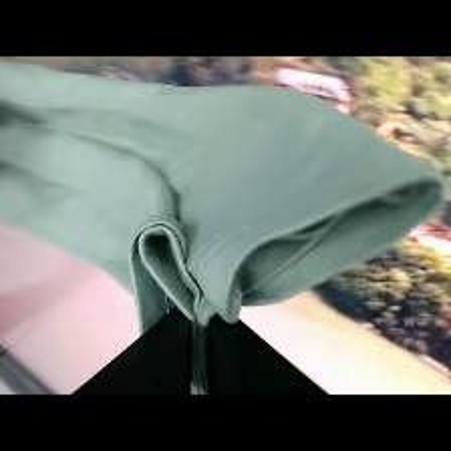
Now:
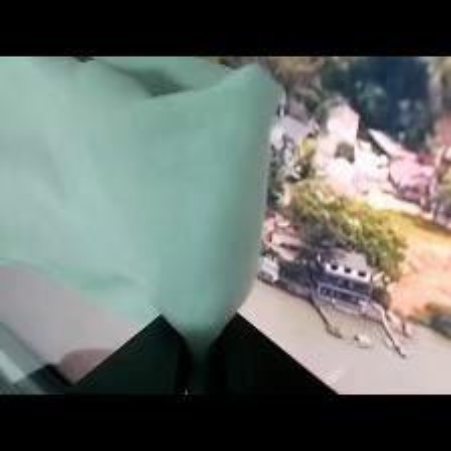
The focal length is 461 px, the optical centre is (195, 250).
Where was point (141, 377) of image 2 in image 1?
on the gripper
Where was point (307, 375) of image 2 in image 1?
on the gripper
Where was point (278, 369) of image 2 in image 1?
on the gripper
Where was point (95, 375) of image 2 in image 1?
on the gripper
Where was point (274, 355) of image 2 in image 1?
on the gripper
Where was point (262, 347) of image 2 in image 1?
on the gripper
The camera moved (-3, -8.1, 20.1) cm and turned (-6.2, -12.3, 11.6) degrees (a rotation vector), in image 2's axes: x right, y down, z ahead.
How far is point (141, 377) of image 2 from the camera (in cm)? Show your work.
Same point in image 1: it moves with the camera, so can't triangulate
Estimated depth ≈ 12.8 cm
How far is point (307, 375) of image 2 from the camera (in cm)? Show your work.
Same point in image 1: it moves with the camera, so can't triangulate
Estimated depth ≈ 12.9 cm
